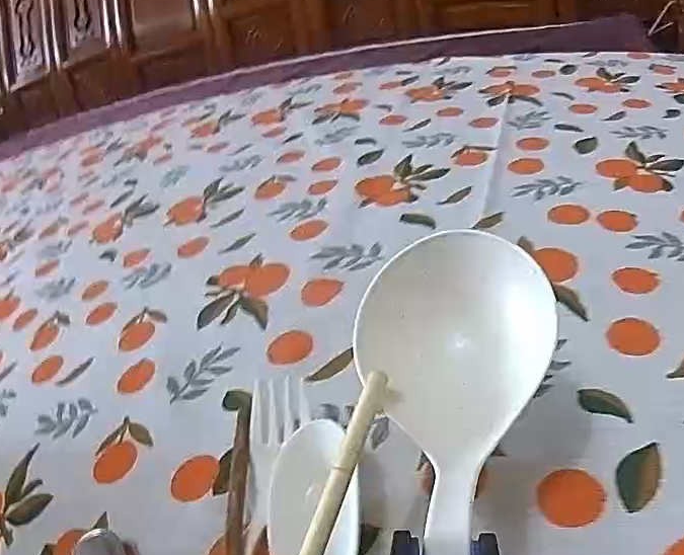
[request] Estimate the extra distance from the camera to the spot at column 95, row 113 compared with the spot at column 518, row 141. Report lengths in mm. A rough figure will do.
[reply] My estimate is 1002 mm.
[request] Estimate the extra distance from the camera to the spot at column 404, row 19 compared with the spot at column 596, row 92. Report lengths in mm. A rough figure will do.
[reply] My estimate is 730 mm.
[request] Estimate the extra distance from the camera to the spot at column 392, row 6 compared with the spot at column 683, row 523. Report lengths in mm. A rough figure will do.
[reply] My estimate is 1015 mm.
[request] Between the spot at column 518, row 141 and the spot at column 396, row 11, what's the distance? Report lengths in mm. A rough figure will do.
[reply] 899 mm
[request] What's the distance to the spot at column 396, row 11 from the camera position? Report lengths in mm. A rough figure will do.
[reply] About 1166 mm from the camera.
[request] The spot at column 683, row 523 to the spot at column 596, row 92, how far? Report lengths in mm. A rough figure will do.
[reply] It's about 370 mm.
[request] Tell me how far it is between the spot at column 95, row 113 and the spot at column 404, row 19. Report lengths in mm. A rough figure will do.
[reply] roughly 740 mm
